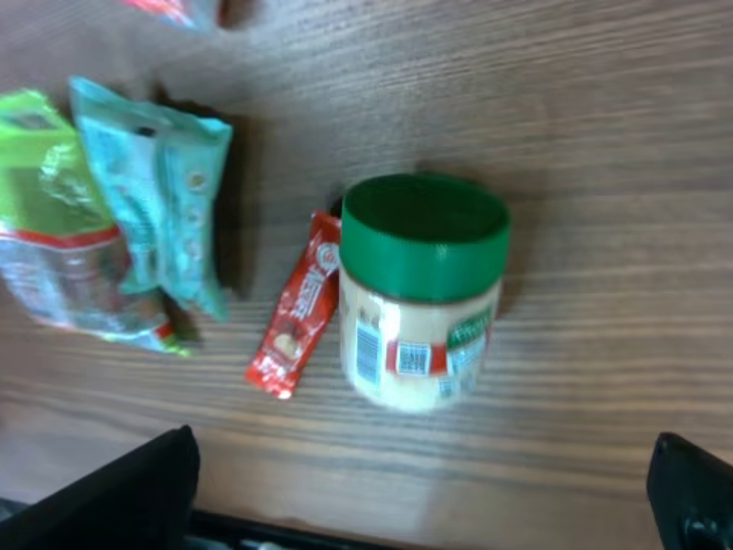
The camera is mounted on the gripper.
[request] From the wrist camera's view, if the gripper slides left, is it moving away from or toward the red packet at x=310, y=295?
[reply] toward
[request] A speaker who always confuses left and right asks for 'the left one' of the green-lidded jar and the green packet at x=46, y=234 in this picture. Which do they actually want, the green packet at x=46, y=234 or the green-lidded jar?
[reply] the green-lidded jar
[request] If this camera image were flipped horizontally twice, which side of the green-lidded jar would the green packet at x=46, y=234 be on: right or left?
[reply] left
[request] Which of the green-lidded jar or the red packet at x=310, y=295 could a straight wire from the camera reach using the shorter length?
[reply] the green-lidded jar
